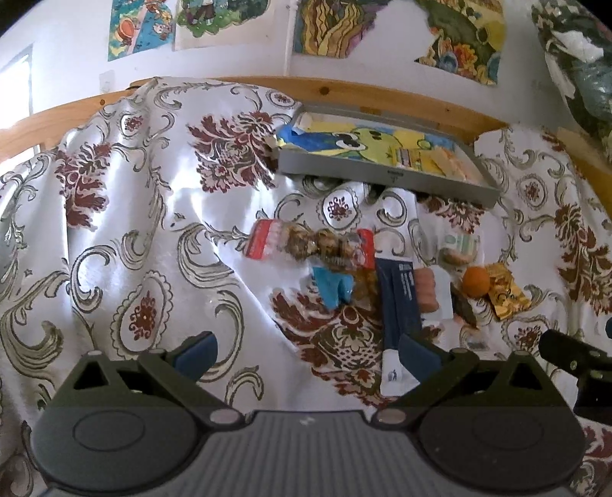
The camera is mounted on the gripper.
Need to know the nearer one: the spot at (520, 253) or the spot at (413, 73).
The spot at (520, 253) is in front.
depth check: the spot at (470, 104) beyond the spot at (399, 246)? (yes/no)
yes
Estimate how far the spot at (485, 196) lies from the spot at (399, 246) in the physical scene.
It's about 18.8 cm.
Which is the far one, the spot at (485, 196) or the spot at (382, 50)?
The spot at (382, 50) lies farther out.
